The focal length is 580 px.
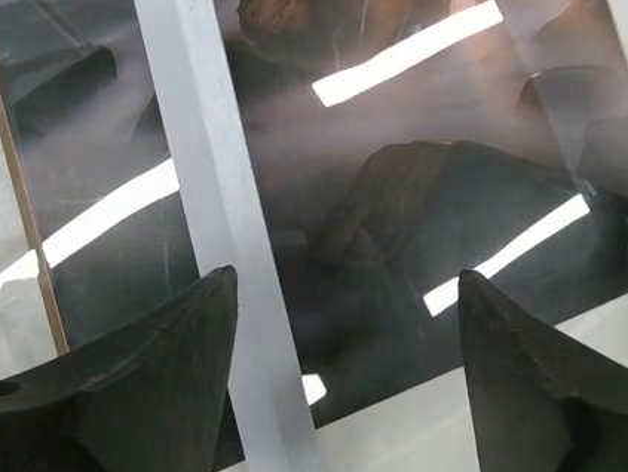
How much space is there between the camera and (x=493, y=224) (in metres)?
0.21

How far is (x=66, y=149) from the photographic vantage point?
0.655 ft

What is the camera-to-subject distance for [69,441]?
69 mm

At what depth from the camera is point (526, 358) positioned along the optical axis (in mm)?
86

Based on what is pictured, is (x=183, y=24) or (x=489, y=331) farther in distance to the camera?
(x=183, y=24)

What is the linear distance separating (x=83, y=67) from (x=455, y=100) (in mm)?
129

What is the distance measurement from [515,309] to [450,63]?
0.12 meters

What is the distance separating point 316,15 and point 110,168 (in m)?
0.09

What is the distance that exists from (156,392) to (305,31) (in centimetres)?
14.6

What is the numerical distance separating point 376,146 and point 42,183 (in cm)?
11.3

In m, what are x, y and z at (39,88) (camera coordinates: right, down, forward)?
(-0.090, -0.049, 0.198)

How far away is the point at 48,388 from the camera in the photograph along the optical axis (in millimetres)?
80

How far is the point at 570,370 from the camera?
0.08 m

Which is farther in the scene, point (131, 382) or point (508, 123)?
point (508, 123)

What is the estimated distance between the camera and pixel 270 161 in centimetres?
20.5

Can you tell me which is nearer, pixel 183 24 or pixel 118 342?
pixel 118 342

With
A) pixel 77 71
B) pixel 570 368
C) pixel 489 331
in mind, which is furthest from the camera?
pixel 77 71

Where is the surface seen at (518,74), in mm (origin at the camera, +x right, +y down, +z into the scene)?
(78, -61, 212)

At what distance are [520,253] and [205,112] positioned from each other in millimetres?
126

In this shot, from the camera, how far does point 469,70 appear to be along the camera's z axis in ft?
0.69

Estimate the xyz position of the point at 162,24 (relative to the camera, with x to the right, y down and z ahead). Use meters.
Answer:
(-0.051, -0.072, 0.199)

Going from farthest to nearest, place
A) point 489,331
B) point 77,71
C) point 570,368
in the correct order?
1. point 77,71
2. point 489,331
3. point 570,368

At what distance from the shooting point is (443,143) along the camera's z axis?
21.0cm
